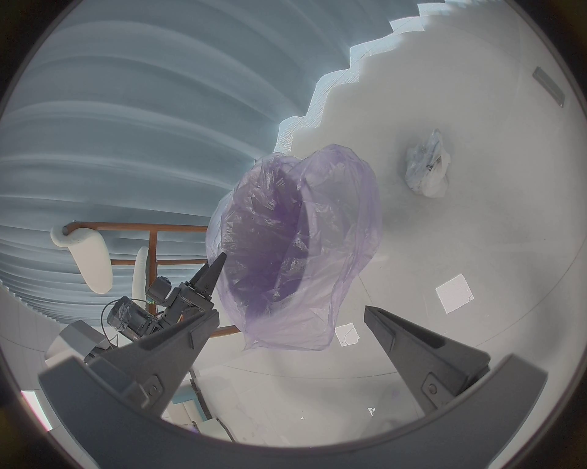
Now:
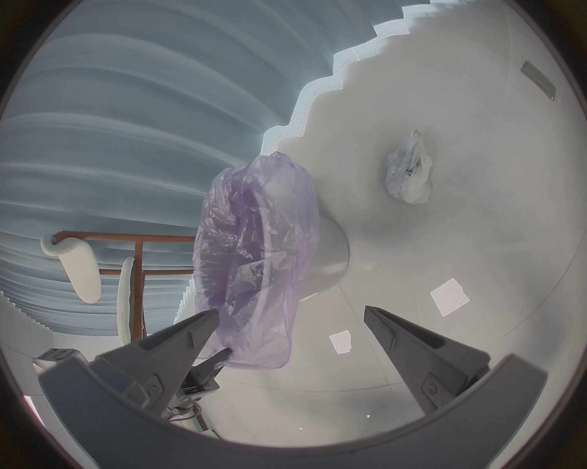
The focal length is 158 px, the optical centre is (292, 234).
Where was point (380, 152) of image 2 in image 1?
[399, 146]
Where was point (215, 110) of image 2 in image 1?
[231, 99]
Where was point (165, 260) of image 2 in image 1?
[178, 250]
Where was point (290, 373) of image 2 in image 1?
[303, 360]
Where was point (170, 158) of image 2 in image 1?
[185, 147]
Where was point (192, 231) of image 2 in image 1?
[206, 220]
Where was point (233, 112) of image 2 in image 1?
[250, 102]
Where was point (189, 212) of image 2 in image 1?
[203, 202]
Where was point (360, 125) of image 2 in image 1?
[379, 118]
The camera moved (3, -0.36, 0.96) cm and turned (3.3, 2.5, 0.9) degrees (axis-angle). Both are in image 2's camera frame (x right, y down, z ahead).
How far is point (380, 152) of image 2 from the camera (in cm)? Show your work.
Match in image 1: (399, 146)
Lens distortion: too large to triangulate
Estimated depth ~ 28.4 cm
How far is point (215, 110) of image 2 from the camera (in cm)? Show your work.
Match in image 1: (231, 99)
Lens distortion: too large to triangulate
Estimated depth ~ 38.2 cm
